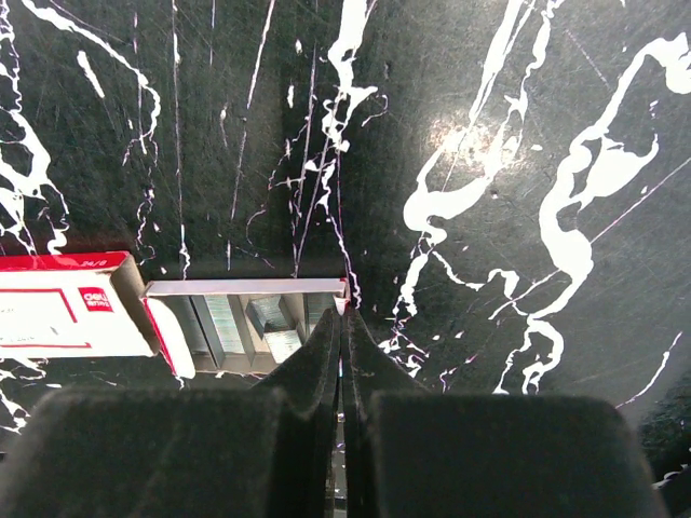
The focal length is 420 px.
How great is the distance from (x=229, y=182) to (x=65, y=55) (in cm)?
5.0

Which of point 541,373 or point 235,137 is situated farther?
point 541,373

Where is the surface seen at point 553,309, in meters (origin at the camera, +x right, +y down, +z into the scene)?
(0.072, 0.016, 0.146)

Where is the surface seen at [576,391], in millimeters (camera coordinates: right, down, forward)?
(93, 52, 171)

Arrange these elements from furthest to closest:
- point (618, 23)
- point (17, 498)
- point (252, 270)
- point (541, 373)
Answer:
point (541, 373)
point (252, 270)
point (618, 23)
point (17, 498)

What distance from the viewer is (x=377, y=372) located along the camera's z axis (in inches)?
3.52

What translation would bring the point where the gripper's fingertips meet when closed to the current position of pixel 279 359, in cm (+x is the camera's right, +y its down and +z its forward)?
(-2.4, 1.7, 1.4)

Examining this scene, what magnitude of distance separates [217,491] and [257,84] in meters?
0.102

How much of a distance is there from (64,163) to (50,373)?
0.104 m

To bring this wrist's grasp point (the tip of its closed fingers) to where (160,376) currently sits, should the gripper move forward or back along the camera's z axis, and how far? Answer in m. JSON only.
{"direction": "forward", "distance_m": 0.027}

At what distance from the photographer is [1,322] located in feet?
0.477

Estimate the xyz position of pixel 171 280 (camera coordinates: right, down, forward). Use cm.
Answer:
(-6.1, 0.6, 14.7)

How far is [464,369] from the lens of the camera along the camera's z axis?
0.166m

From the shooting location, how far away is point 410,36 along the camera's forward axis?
0.330 ft

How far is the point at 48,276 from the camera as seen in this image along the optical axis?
5.29 inches

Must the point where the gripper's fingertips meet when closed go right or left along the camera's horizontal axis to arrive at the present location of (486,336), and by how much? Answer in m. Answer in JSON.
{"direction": "right", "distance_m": 0.053}

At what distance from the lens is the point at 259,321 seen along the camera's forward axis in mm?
152

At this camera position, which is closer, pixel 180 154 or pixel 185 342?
pixel 180 154

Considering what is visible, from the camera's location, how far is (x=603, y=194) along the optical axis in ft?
0.398

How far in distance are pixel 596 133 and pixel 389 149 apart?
0.055 m

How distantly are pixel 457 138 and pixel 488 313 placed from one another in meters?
0.065

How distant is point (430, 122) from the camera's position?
112 millimetres

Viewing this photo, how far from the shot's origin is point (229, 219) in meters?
0.132

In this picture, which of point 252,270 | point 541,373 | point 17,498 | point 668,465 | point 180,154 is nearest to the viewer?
point 17,498

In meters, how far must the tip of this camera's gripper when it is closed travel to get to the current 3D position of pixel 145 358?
0.085

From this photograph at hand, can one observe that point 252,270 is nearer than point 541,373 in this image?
Yes

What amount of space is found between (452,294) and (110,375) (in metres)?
0.145
